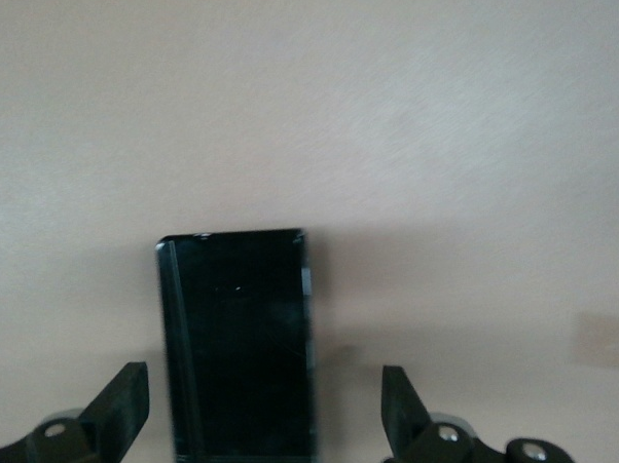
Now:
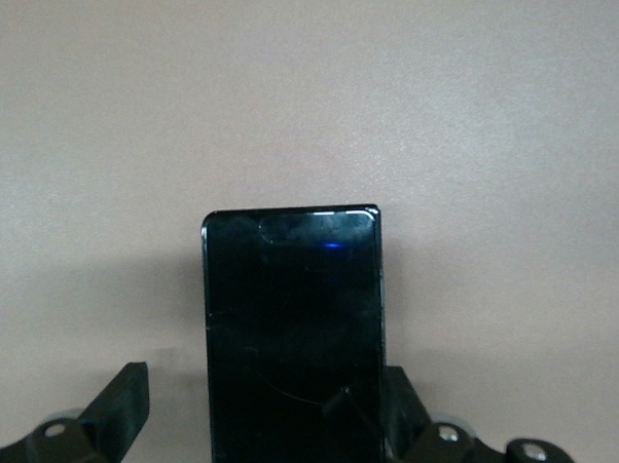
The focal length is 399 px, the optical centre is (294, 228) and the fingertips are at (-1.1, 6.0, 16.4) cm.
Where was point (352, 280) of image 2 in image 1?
[280, 294]
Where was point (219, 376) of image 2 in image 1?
[175, 374]
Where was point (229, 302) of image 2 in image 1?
[181, 313]
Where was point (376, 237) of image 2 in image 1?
[301, 257]
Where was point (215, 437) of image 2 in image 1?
[174, 424]
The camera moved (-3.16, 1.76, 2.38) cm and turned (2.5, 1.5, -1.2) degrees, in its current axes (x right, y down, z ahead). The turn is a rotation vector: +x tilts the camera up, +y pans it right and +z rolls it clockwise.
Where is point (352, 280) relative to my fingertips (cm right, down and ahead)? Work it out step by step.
In image 1: (280, 294)
Lens distortion: small
With the camera's turn undone = (280, 294) rotated by (-2.5, -1.5, 1.2) degrees = (268, 312)
Disparity in x = 268 − 352 = -84 px
Pixels from centre = 268 − 294 = -26 px
Depth = (focal length × move right − pixels from centre × move ahead) / disparity = (399 × (-3.16) − (-26) × 2.38) / (-84) = (-1260.84 − (-61.88)) / (-84) = -1198.96 / (-84) = 14.3 cm
Right of the camera = (x − centre x) × depth / focal length = (352 − 294) × 14.3 / 399 = 2.1 cm
Down from the camera = (y − centre y) × depth / focal length = (280 − 228) × 14.3 / 399 = 1.9 cm
From the fingertips = (right, down, depth) − fingertips = (2.1, 1.9, 14.3) − (-1.1, 6.0, 16.4) = (3.2, -4.1, -2.1) cm
Would the fingertips close on that exact spot? no
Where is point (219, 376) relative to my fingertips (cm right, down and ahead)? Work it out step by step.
In image 1: (175, 374)
Lens distortion: small
With the camera's turn undone = (175, 374) rotated by (-2.5, -1.5, 1.2) degrees = (158, 393)
Disparity in x = 158 − 219 = -61 px
Pixels from centre = 158 − 294 = -136 px
Depth = (focal length × move right − pixels from centre × move ahead) / disparity = (399 × (-3.16) − (-136) × 2.38) / (-61) = (-1260.84 − (-323.68)) / (-61) = -937.16 / (-61) = 15.4 cm
Right of the camera = (x − centre x) × depth / focal length = (219 − 294) × 15.4 / 399 = -2.9 cm
Down from the camera = (y − centre y) × depth / focal length = (376 − 228) × 15.4 / 399 = 5.7 cm
From the fingertips = (right, down, depth) − fingertips = (-2.9, 5.7, 15.4) − (-1.1, 6.0, 16.4) = (-1.8, -0.3, -1.0) cm
Would the fingertips close on that exact spot? yes
